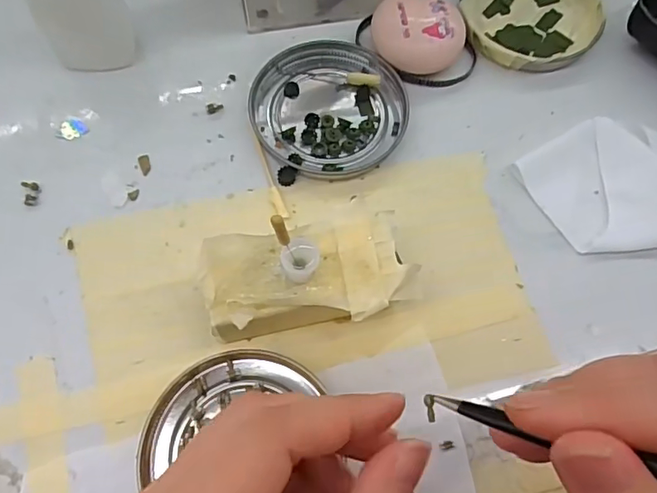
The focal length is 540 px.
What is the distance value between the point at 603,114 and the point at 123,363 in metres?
0.264

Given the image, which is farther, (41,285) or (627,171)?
(627,171)

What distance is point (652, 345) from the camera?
9.48 inches

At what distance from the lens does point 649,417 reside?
12.0 centimetres

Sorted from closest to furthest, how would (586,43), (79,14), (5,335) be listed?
(5,335)
(79,14)
(586,43)

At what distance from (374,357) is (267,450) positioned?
0.100 m

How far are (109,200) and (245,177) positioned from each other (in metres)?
0.066

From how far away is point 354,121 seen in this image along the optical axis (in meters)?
0.279

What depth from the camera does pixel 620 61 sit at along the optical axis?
0.962 feet

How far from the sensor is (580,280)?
25.1cm

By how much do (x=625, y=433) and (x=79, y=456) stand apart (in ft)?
0.648

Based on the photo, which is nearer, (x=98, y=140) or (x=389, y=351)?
(x=389, y=351)

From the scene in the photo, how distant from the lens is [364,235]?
22.1 cm

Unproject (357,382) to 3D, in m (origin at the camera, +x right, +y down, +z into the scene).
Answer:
(0.013, 0.058, 0.232)

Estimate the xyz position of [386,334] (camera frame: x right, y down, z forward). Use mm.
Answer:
(26, 39, 239)

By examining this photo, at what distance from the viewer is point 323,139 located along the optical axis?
0.273m

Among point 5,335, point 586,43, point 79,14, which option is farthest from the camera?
point 586,43

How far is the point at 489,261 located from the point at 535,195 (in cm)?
4.4

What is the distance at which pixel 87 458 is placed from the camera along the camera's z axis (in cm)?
21.7

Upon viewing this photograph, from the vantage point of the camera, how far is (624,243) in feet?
0.838

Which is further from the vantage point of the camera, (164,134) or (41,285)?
(164,134)

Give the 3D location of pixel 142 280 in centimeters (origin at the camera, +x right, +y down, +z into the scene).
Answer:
(-8.5, 1.5, 24.6)

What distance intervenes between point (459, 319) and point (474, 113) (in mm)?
113
